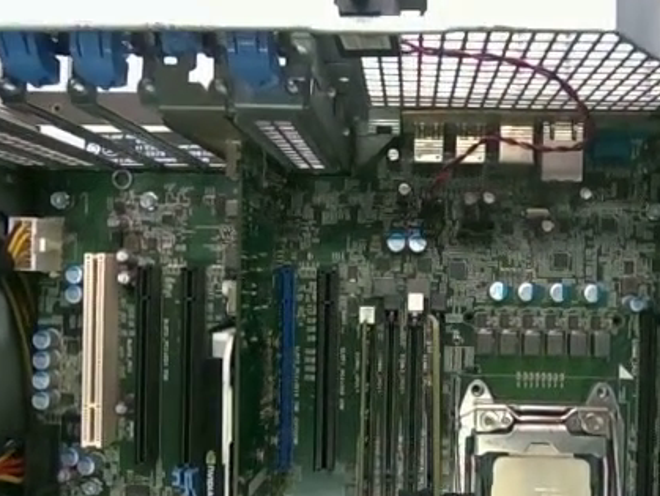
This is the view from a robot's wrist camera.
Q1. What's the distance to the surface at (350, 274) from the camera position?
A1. 0.283 metres.

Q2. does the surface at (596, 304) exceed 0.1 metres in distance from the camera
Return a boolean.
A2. True

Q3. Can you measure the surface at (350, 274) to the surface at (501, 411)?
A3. Looks like 0.091 metres.

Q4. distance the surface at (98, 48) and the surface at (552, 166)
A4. The distance is about 0.168 metres.

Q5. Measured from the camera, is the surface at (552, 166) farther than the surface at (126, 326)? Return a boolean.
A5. False

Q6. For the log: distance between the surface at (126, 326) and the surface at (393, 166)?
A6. It's about 0.142 metres.

